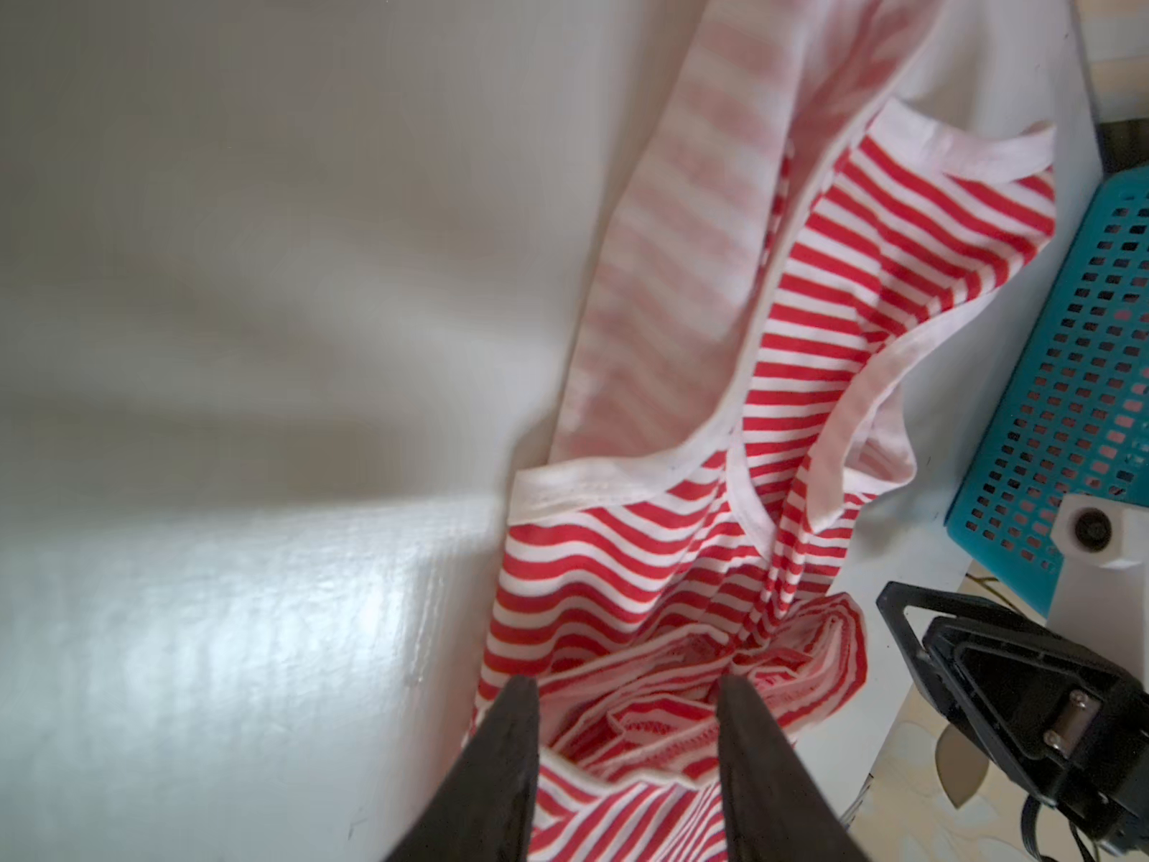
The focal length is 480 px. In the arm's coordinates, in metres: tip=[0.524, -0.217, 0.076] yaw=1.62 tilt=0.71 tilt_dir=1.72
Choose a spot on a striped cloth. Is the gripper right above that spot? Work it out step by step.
Striped cloth: pixel (821, 228)
Going straight down, the gripper lands at: (517, 588)
Gap right in the picture ≈ 0.096 m
Gap up in the picture ≈ 0.079 m
Picture right, in the arm's axes = (cos(yaw), sin(yaw)) = (cos(1.62), sin(1.62)) = (-0.049, 0.999)
Picture up, in the arm's axes = (-sin(yaw), cos(yaw)) = (-0.999, -0.049)
Move = gap right * picture right + gap up * picture up = 0.096 * (-0.049, 0.999) + 0.079 * (-0.999, -0.049) = (-0.084, 0.092) m
Target = tip + move = (0.524, -0.217) + (-0.084, 0.092) = (0.440, -0.125) m
Length of the move = sqrt((-0.084)^2 + 0.092^2) = 0.125 m
Lined up (within 0.02 m)? 0.125 >= 0.02, so no
